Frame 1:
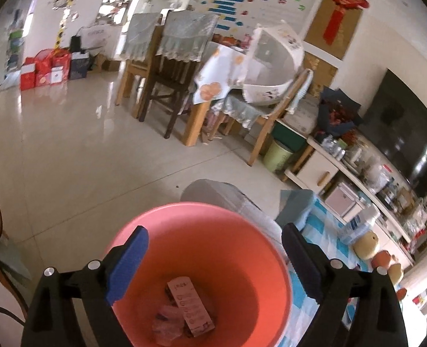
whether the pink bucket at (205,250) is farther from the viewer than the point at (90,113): Nope.
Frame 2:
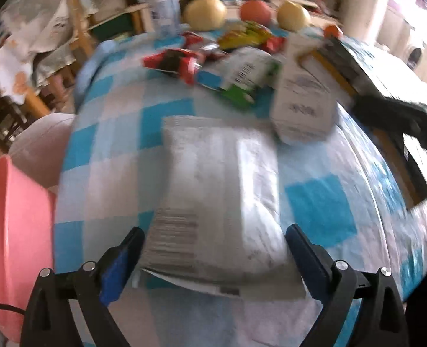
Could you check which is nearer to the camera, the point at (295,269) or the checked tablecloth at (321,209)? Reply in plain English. The point at (295,269), it seems.
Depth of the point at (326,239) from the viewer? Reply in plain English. Depth: 11 centimetres.
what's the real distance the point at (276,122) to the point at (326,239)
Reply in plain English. ~10 centimetres
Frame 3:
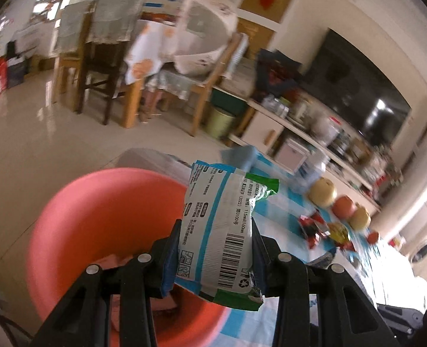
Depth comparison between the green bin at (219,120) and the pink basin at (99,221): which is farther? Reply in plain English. Looks like the green bin.
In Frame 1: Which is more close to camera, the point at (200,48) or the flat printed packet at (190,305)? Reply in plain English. The flat printed packet at (190,305) is nearer.
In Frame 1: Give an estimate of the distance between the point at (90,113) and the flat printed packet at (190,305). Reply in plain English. Just about 161 centimetres.
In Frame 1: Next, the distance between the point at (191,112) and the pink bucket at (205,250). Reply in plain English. Looks like 111 centimetres.
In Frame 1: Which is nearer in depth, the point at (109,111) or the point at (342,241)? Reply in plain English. the point at (342,241)
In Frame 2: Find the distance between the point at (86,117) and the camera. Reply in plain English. About 18 centimetres.
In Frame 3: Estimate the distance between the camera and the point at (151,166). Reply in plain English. Estimated at 31 centimetres.
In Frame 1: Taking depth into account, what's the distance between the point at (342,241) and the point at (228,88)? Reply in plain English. 106 centimetres or so.
